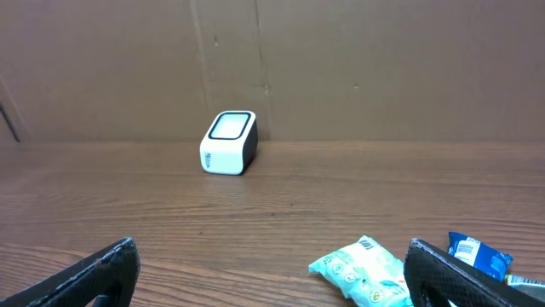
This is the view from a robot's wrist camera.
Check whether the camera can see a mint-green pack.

Yes.

